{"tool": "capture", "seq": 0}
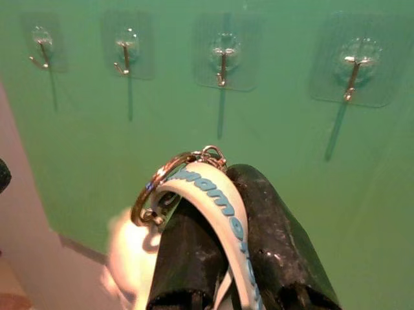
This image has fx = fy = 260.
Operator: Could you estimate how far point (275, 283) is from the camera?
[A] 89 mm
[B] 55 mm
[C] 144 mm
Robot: B
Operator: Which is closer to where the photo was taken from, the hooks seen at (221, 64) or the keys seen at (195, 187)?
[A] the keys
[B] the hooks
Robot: A
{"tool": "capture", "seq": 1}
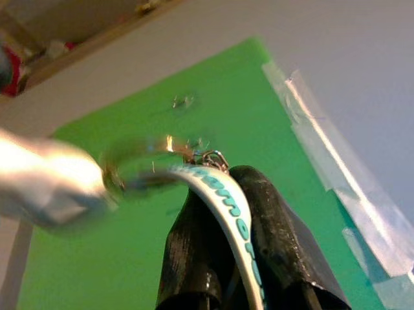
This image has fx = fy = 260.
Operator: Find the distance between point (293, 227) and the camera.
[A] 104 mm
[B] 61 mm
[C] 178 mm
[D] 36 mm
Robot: B
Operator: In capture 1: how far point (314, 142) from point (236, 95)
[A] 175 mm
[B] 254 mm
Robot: A
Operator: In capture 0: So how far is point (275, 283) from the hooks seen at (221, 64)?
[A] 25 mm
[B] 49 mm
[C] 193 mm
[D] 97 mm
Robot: C
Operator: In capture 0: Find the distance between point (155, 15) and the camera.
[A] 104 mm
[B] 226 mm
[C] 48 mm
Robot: B
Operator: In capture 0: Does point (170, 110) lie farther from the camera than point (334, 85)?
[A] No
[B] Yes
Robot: B
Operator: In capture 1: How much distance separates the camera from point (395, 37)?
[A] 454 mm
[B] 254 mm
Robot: A
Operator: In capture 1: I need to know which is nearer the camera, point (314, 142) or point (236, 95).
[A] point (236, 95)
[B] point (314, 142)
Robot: B
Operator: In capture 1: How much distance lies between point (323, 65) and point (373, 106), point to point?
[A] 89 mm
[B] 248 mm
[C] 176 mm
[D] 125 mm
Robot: D
